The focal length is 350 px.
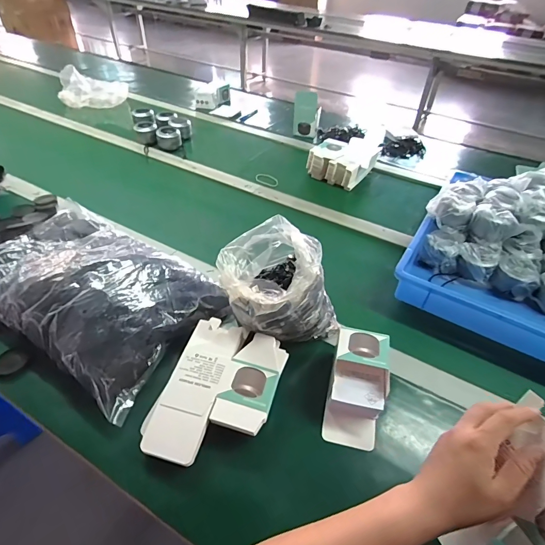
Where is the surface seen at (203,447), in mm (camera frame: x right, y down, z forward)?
(-92, 232, 464)

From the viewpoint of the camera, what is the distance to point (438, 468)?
34.3cm

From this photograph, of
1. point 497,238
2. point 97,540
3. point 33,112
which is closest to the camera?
point 497,238

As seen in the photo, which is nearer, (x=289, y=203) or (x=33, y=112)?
(x=289, y=203)

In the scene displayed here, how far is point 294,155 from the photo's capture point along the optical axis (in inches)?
45.48

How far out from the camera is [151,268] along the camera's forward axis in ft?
2.06

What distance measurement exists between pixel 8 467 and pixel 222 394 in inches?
44.55

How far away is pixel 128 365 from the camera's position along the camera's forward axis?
52.6 cm

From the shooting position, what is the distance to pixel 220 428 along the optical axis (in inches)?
18.89

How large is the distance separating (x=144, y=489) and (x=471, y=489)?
0.38 m

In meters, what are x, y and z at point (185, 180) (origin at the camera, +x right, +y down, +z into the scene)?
(-0.252, -0.265, 1.035)

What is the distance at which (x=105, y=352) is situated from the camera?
1.694 feet

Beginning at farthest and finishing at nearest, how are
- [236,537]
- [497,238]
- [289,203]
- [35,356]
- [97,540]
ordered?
[97,540] → [289,203] → [497,238] → [35,356] → [236,537]

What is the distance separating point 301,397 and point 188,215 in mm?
599

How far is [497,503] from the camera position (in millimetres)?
325

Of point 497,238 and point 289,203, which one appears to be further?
point 289,203

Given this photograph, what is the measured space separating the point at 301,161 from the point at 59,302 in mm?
806

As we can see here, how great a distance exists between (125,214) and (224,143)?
19.64 inches

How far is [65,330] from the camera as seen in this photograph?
538mm

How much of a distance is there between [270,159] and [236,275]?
0.68m

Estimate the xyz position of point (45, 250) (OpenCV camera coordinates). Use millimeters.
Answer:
(-448, -43, 711)

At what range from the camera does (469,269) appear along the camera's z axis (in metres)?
0.69

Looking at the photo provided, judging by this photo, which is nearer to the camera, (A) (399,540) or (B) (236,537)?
(A) (399,540)
